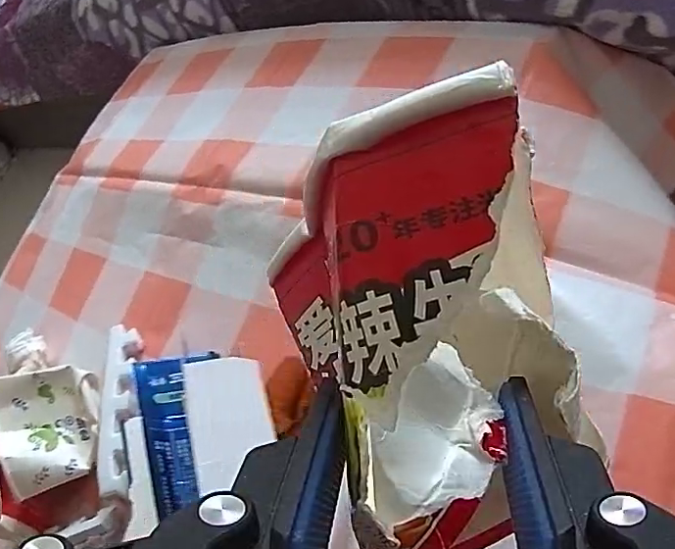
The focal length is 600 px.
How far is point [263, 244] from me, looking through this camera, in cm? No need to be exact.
It's 38 cm away.
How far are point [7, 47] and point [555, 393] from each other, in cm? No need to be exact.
Around 107 cm.
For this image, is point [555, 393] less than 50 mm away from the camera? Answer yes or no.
no
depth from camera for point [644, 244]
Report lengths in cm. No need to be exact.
Its depth is about 28 cm.
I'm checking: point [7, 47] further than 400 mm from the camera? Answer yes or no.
yes
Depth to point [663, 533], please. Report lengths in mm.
Close to 65 mm.
